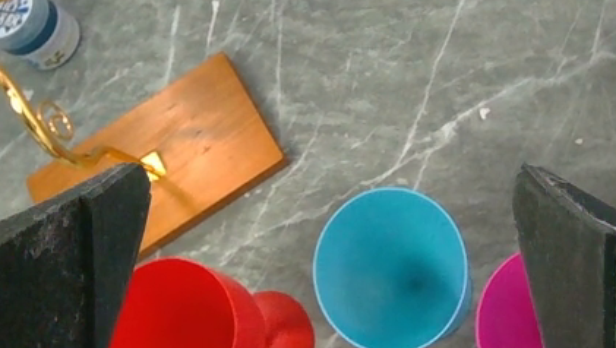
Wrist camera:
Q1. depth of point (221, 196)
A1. 20.9 inches

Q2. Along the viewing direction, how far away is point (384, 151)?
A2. 20.5 inches

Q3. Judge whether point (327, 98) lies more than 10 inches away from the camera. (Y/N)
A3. Y

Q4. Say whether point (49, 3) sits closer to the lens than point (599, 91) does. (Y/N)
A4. N

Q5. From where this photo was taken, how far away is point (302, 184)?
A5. 21.1 inches

